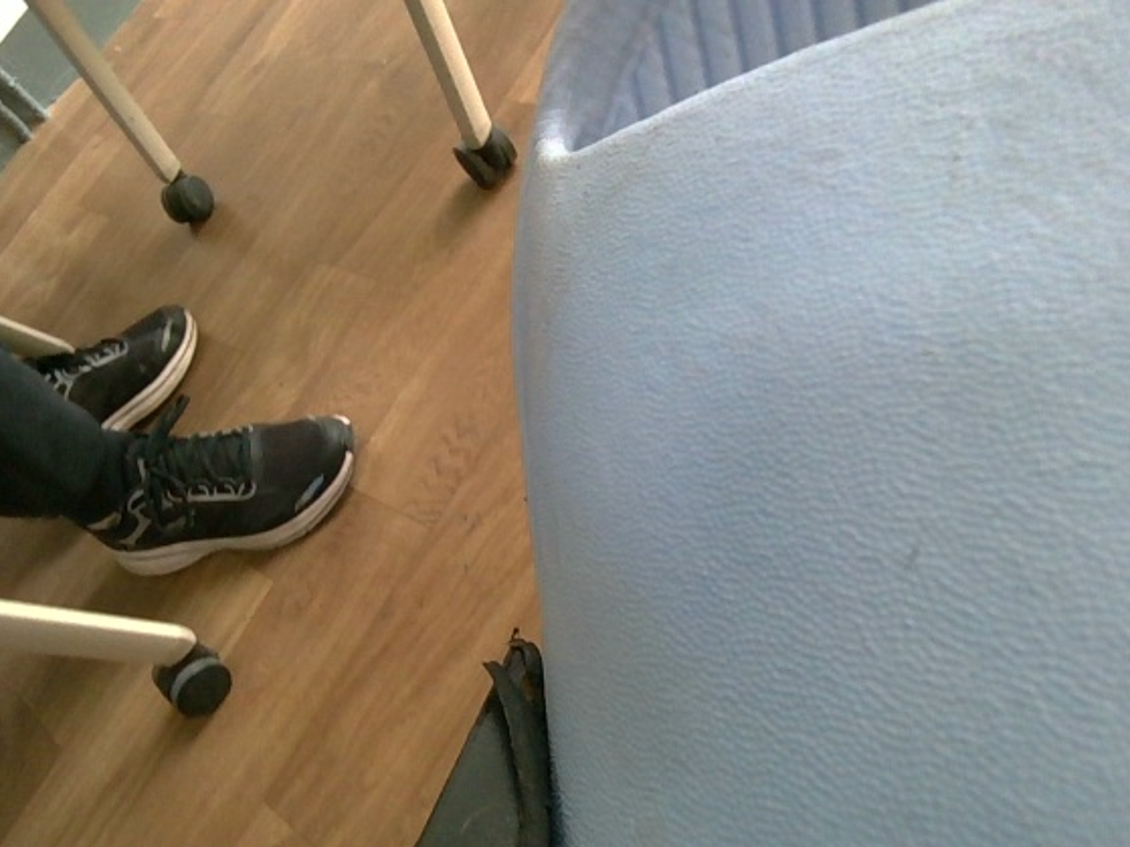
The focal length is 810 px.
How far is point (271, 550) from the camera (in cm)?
71.0
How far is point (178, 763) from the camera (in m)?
0.668
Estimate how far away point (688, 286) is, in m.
0.065
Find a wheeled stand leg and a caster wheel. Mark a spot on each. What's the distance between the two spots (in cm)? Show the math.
Wheeled stand leg: pixel (486, 152), depth ~ 73.4 cm
Caster wheel: pixel (197, 682), depth ~ 64.2 cm
Offset in the image plane ~ 51.7 cm
Depth offset = 73.4 - 64.2 = 9.2 cm
Straight-line distance = sqrt(offset in the image plane**2 + depth offset**2) = sqrt(51.7**2 + 9.2**2) = 52.5 cm
